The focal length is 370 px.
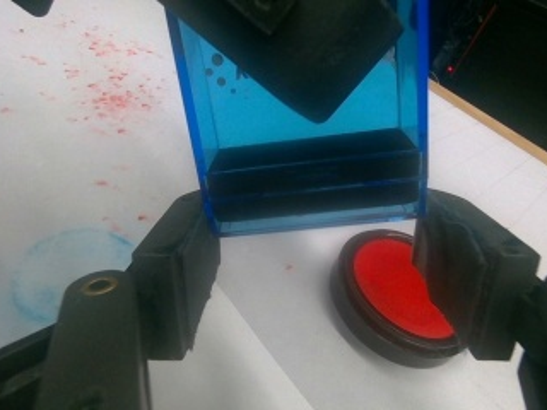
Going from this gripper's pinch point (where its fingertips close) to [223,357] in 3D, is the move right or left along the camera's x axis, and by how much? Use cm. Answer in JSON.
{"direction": "left", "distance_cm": 3.2}

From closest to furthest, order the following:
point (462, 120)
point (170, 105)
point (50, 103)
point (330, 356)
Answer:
point (330, 356)
point (50, 103)
point (170, 105)
point (462, 120)

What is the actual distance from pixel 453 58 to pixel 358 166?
6.223ft

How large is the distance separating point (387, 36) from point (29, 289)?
0.471 feet

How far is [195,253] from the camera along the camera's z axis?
79mm

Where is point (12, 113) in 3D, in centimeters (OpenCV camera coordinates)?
(-13.9, -4.9, 20.2)

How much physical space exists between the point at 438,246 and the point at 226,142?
2.22 inches

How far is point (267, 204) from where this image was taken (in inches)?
3.40

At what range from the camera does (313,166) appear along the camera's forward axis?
83mm

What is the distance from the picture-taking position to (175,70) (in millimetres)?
282

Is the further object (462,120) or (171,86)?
(462,120)

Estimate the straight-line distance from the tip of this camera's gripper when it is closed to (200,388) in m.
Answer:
0.07

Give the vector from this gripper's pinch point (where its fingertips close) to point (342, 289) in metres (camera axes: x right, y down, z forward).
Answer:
(0.017, 0.028, 0.049)

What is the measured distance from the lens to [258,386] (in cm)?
13.2

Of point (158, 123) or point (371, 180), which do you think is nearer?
point (371, 180)

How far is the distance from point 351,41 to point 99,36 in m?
0.28

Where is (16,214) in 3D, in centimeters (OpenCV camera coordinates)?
(-10.7, 0.4, 15.8)

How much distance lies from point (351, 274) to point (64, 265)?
11.8cm

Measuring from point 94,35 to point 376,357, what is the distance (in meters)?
0.30

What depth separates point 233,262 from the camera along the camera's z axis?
16.9 cm

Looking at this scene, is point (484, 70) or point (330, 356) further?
point (484, 70)

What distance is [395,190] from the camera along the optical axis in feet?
0.27

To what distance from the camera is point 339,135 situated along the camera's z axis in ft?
0.28

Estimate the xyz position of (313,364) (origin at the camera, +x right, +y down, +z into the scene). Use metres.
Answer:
(0.016, 0.062, 0.143)

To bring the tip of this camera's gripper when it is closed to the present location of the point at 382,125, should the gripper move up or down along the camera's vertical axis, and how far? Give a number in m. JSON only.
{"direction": "up", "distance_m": 0.027}

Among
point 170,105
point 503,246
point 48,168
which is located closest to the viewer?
point 503,246

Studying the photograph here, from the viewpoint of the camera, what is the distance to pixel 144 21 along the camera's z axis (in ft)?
1.08
